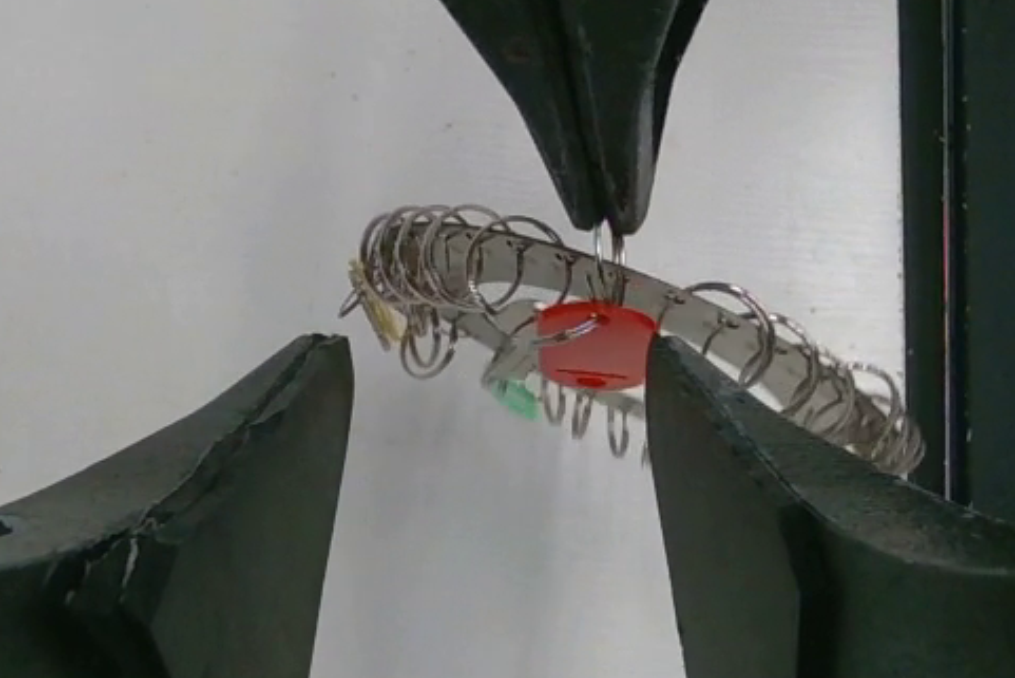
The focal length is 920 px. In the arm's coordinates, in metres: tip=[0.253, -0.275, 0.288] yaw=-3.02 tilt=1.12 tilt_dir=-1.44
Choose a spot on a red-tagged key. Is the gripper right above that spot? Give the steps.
Red-tagged key: at (600, 362)
Spot straight below the gripper: (521, 427)
Error right in the image ≈ 0.019 m
Error up in the image ≈ 0.002 m
Image right, in the arm's axes = (cos(yaw), sin(yaw)) = (cos(-3.02), sin(-3.02)) = (-0.993, -0.121)
Image up, in the arm's axes = (-sin(yaw), cos(yaw)) = (0.121, -0.993)
Move = error right × image right + error up × image up = 0.019 × (-0.993, -0.121) + 0.002 × (0.121, -0.993) = (-0.019, -0.004) m
Goal = tip + move = (0.253, -0.275) + (-0.019, -0.004) = (0.234, -0.279) m
Distance to move = √((-0.019)² + (-0.004)²) = 0.019 m
Lined up (within 0.02 m)? 0.019 < 0.02, so yes
